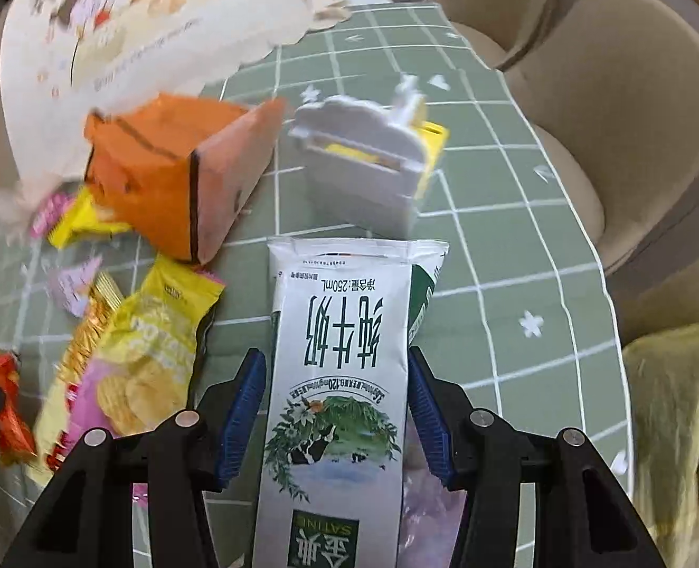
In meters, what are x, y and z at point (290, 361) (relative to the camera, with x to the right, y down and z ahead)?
(-0.021, 0.028, 0.114)

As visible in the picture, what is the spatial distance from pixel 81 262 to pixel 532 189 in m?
0.323

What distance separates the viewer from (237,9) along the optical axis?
22.4 cm

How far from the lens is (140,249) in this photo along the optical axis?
0.183 metres

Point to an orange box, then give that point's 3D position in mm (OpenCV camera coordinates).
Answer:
[175,168], at (-80, -53, 128)

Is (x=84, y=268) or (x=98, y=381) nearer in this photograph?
(x=98, y=381)

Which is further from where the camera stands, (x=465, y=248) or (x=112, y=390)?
(x=465, y=248)

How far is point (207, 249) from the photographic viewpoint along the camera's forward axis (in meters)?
0.153

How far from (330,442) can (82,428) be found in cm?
12.8

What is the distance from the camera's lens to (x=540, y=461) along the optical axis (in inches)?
2.54

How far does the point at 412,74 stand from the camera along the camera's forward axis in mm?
220

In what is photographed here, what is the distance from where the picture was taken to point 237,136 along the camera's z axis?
0.477ft

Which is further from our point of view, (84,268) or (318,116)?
(84,268)

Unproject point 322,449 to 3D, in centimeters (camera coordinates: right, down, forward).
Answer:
(-0.9, 5.7, 10.2)

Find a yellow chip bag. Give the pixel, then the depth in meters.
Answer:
[148,358], 0.133 meters

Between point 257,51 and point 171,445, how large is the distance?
32.7 cm

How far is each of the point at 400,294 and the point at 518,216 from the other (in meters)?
0.104

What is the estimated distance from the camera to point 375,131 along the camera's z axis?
110 millimetres

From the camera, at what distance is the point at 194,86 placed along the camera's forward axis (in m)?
0.237
